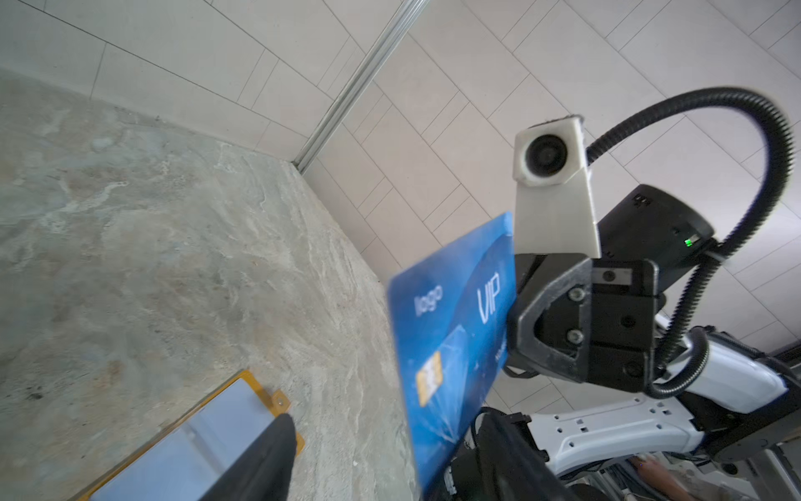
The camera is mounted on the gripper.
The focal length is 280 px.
Q1. Which side of the fingers is the blue credit card seen at (452, 298) on, and how far over (cm)?
A1. right by 1.9

Q2. From the camera, how far is the blue credit card seen at (452, 298) (cm)? Just the number.
A2. 7.7

Q3. For the tool to point directly at the blue credit card seen at (452, 298), does it move up or down in the camera picture?
A3. up

